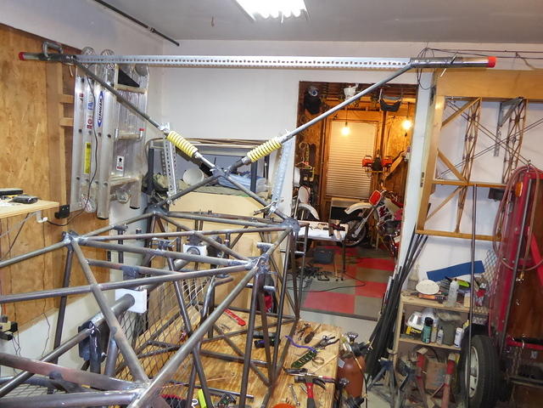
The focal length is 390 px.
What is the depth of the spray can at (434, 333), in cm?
338.8
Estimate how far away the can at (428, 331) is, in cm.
298.2
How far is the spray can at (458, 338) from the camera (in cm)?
293.9
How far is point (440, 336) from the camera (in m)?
3.342
